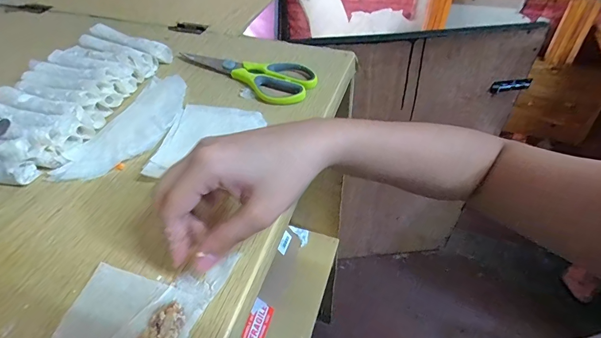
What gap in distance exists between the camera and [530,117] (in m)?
1.37

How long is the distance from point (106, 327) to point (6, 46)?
61.4cm

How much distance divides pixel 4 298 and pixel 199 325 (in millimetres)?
151

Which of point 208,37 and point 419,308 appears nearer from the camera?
point 208,37

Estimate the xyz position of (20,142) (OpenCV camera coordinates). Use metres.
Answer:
(-0.261, -0.025, 0.324)

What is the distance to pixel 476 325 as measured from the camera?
47.60 inches

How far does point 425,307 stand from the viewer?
4.172ft

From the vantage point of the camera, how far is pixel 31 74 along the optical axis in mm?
420

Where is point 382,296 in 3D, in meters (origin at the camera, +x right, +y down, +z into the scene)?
(0.306, 0.477, 1.307)

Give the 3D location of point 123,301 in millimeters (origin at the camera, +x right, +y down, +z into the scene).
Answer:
(-128, 96, 253)

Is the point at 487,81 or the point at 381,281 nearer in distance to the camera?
the point at 487,81

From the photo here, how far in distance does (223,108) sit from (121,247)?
0.612ft

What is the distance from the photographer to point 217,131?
1.237ft

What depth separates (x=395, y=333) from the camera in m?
1.23

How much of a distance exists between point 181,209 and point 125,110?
23.4 cm

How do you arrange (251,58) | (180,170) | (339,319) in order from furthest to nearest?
(339,319) → (251,58) → (180,170)

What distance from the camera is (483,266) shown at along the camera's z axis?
4.326 feet

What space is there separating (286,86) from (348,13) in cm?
122.3

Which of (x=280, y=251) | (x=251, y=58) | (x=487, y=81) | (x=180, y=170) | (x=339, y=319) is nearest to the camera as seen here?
(x=180, y=170)

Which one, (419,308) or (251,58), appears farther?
(419,308)

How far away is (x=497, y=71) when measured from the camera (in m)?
0.82

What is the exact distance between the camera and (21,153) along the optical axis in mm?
325

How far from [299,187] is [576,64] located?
1.36 m
